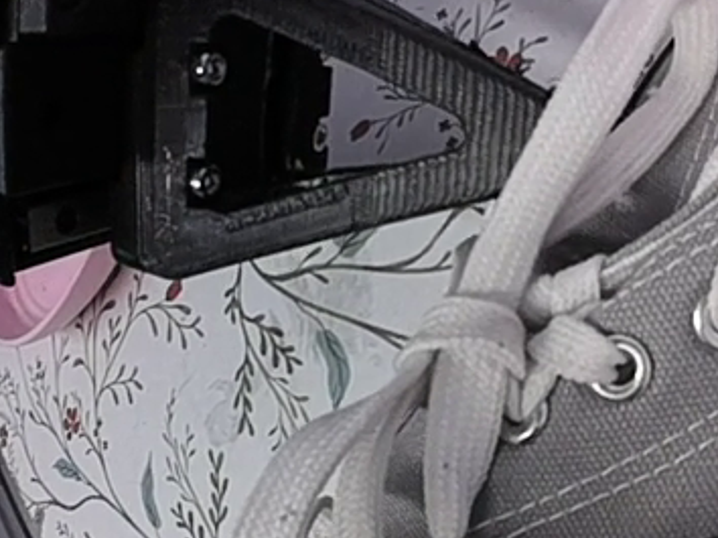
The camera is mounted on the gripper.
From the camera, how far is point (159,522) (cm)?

24.0

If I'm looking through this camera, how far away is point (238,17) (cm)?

11.6

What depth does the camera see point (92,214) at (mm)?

135

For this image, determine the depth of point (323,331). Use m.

0.204

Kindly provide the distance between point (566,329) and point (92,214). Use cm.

9.6

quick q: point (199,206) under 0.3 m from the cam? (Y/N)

Y

